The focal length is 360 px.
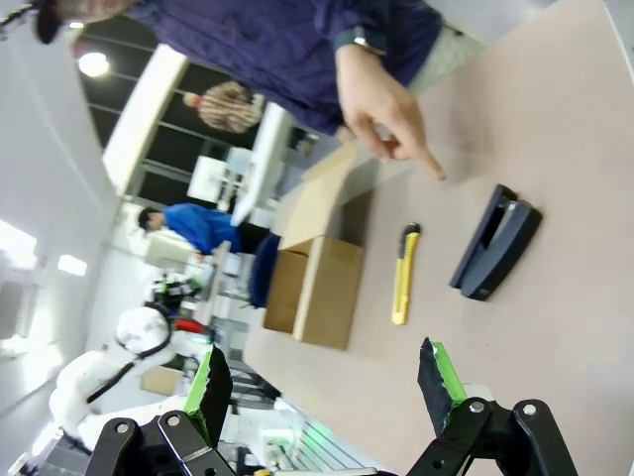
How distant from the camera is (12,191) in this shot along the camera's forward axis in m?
2.01

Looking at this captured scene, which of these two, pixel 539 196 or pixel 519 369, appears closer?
pixel 519 369

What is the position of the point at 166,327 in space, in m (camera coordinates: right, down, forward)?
(-0.497, 0.266, 1.103)

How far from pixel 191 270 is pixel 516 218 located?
247.63 inches

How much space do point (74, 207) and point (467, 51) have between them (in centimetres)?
431.9

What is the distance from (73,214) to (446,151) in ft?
14.38

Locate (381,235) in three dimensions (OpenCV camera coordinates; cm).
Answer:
(10.7, -1.9, 60.0)

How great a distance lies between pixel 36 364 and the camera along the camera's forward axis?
2970mm

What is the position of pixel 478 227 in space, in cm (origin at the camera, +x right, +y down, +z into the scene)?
(16.8, -2.0, 35.2)

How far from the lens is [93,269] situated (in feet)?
16.71

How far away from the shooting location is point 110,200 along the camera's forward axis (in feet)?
16.75

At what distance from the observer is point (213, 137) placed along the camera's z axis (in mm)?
6244

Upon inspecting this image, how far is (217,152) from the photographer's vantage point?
6.27 metres

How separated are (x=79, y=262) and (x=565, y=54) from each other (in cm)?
535.7

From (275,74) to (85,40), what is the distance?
6171 millimetres

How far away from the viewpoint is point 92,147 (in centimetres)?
356.9

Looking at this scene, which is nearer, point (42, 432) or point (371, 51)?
point (371, 51)

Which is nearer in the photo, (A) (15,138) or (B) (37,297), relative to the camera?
(A) (15,138)

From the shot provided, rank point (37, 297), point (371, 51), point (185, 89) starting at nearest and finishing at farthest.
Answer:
point (371, 51), point (37, 297), point (185, 89)

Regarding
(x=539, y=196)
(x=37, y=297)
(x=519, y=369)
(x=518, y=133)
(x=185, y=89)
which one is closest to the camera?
(x=519, y=369)

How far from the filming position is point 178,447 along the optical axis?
0.09 metres

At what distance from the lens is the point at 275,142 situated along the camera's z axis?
2.09 metres

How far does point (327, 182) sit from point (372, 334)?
312mm
